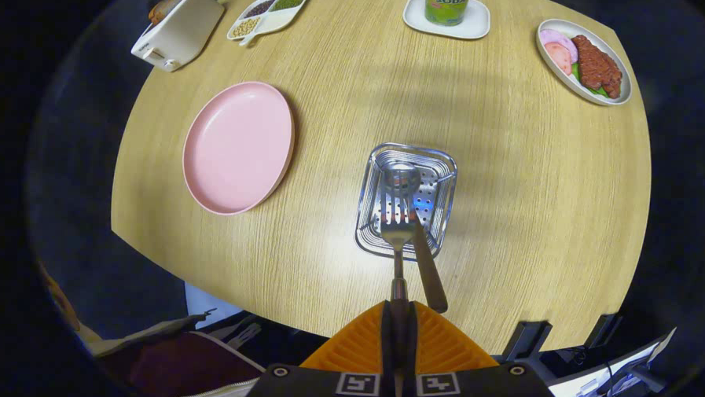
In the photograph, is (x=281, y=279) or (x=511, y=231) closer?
(x=511, y=231)

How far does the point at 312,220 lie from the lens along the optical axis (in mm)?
310

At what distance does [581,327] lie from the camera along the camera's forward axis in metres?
0.223

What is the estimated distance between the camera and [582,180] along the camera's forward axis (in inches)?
9.28

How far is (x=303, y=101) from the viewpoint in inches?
12.52

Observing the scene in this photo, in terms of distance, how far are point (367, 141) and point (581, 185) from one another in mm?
290

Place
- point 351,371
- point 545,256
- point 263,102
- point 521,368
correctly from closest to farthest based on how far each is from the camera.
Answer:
point 521,368, point 351,371, point 545,256, point 263,102

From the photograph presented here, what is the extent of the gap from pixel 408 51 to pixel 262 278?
402 mm

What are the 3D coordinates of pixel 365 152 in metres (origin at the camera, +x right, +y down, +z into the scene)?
(0.015, -0.062, 0.300)

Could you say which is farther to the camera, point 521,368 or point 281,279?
point 281,279

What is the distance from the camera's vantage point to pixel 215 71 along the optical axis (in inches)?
13.97

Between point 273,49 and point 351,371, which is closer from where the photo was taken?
point 351,371

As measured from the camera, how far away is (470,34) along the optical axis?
0.263 metres

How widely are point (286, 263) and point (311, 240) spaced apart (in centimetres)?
5.1

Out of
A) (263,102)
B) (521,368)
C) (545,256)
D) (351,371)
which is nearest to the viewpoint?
(521,368)

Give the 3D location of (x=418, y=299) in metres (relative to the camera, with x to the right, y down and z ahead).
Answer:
(0.076, 0.141, 0.283)

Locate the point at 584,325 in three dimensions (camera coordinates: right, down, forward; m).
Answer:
(0.341, 0.231, 0.222)

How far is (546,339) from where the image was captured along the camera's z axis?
0.783 feet

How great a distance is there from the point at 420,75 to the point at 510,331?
16.23 inches

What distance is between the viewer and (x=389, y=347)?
0.285 feet

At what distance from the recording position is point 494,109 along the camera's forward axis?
26.5cm

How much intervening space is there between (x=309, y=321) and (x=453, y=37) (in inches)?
19.40

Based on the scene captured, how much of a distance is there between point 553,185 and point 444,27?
0.962 feet
